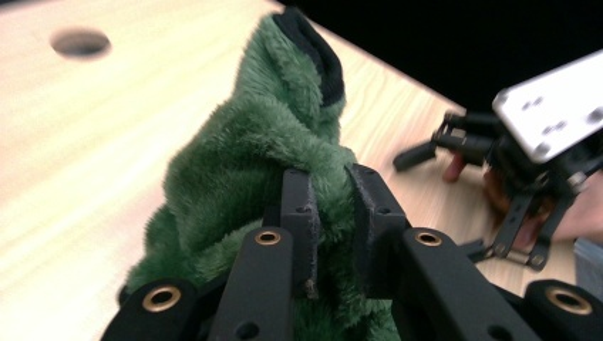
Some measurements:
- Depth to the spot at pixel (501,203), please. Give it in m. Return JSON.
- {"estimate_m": 0.292}
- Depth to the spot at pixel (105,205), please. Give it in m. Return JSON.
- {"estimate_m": 0.215}
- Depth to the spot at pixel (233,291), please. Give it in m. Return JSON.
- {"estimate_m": 0.055}
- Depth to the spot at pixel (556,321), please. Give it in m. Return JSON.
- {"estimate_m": 0.051}
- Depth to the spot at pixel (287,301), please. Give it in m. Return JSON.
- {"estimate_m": 0.053}
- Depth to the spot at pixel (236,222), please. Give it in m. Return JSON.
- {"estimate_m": 0.110}
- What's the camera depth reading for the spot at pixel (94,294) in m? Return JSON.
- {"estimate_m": 0.182}
